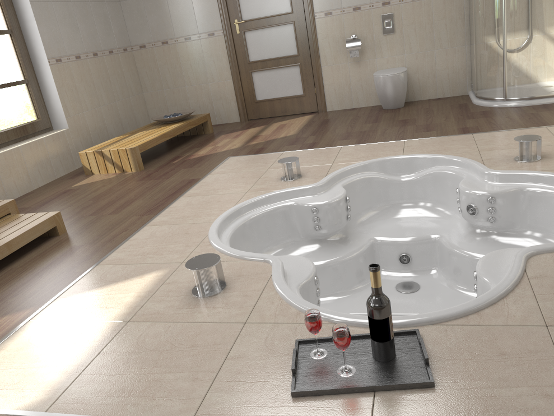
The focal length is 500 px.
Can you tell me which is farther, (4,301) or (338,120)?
(338,120)

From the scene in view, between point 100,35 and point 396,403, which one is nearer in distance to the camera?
point 396,403

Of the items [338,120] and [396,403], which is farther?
[338,120]

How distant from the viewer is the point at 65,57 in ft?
16.2

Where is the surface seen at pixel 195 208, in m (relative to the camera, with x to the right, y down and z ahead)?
(-0.52, 0.00, 3.19)

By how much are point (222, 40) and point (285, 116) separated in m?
1.13

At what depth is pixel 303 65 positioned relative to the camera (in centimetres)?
560

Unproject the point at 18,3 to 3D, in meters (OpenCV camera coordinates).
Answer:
(-2.36, -1.87, 4.55)

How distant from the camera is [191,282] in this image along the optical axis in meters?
2.21

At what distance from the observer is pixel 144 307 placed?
207cm

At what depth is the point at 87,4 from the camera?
17.4 ft

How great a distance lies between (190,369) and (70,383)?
1.35 feet

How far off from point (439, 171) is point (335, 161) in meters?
0.76

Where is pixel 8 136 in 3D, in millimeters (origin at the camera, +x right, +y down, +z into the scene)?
(-2373, -630, 4396)

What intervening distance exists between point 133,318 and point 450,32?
14.6 ft

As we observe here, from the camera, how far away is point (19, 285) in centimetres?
250

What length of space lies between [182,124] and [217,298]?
3422mm

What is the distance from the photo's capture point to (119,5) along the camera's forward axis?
19.1 ft

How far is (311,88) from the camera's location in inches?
223

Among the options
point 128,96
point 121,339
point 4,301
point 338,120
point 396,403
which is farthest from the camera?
point 128,96

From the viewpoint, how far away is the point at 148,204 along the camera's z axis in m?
3.44

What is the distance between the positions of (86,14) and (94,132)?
124cm

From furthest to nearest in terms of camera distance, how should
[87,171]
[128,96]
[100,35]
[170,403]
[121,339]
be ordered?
[128,96] > [100,35] > [87,171] > [121,339] > [170,403]
